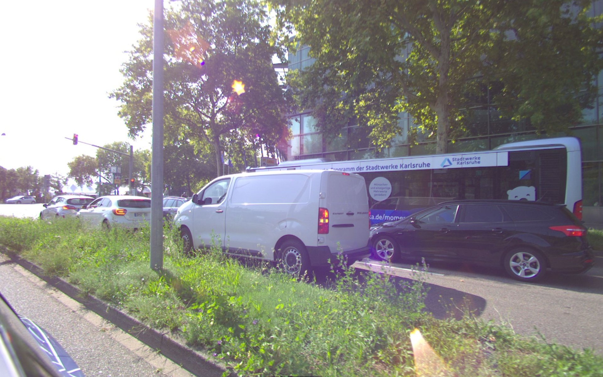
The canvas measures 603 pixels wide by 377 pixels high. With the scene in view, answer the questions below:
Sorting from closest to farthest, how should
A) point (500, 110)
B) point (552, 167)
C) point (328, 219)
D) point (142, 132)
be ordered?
point (328, 219) < point (552, 167) < point (500, 110) < point (142, 132)

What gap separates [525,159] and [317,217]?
637 centimetres

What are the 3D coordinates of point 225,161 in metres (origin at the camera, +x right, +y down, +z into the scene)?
(-6.23, -2.24, 27.50)

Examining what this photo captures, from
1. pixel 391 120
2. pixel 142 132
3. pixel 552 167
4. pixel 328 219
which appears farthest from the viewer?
pixel 142 132

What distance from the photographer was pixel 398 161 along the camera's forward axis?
1000 cm

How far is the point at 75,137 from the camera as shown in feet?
76.9

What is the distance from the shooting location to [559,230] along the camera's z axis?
5.38 m

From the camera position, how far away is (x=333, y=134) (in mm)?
17277

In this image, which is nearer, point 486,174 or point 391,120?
point 486,174

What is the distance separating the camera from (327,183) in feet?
16.7

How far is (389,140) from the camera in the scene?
18.9 meters

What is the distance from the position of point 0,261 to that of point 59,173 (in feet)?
293

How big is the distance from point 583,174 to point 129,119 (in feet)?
80.3

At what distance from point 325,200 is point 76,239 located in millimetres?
5857

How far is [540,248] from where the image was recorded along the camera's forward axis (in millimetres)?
5657

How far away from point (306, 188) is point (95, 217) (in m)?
9.02

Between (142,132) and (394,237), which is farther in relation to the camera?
(142,132)

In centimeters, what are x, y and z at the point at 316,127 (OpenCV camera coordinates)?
(114, -345, 1851)

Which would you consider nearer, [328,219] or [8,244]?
[328,219]

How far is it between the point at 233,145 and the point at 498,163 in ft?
73.2

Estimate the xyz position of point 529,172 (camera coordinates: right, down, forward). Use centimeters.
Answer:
(720, -46, 970)

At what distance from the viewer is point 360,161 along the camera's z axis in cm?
1083

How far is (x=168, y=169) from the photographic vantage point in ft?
171
